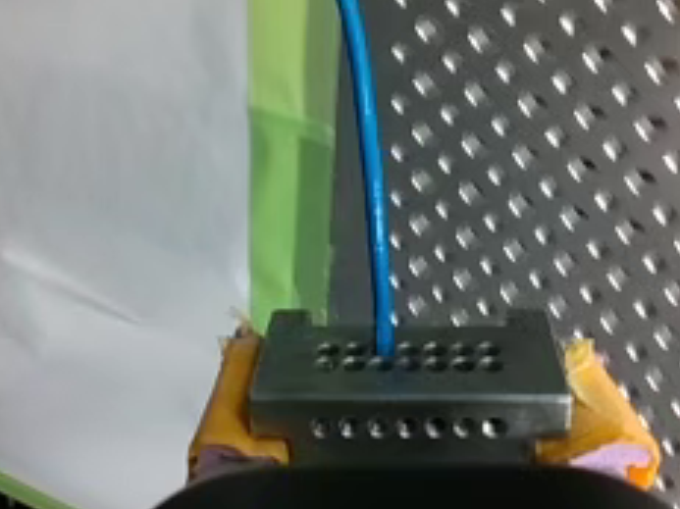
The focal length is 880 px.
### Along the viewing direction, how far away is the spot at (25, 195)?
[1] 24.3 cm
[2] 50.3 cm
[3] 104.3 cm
[2] 50.3 cm

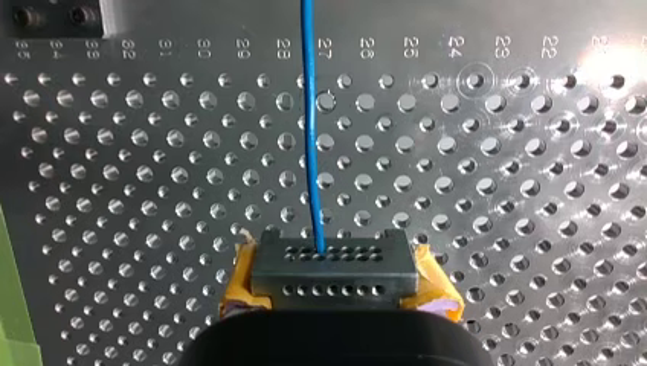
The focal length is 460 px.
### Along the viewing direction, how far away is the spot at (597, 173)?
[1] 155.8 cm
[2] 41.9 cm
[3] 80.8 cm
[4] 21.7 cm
[4] 21.7 cm

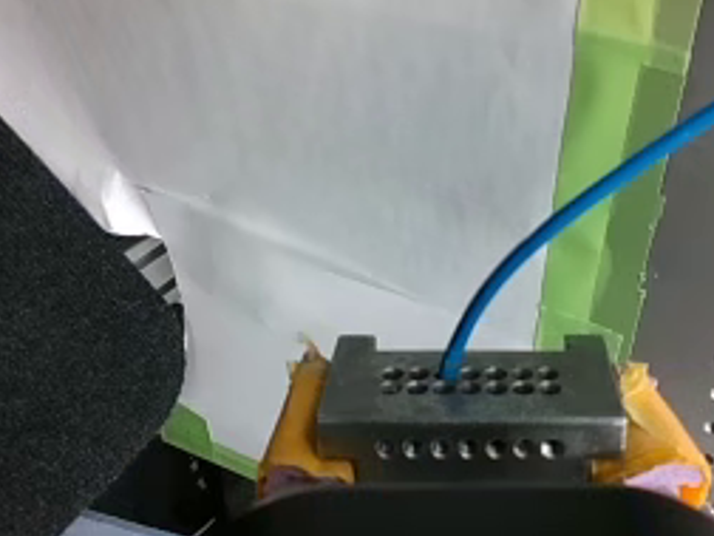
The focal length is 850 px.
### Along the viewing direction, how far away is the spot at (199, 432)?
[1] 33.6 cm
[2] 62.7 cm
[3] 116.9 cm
[2] 62.7 cm

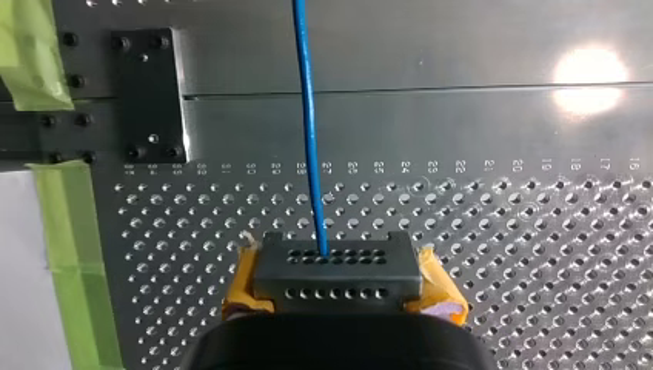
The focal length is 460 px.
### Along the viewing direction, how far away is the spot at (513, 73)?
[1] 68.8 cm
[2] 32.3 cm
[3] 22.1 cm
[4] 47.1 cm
[2] 32.3 cm

